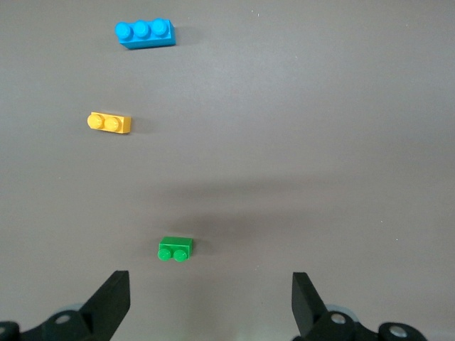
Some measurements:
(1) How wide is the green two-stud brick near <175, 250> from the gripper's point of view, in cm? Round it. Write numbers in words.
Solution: seven centimetres
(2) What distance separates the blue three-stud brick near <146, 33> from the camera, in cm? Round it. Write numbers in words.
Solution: forty-seven centimetres
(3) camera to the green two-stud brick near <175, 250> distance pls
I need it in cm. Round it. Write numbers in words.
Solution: fifty-five centimetres
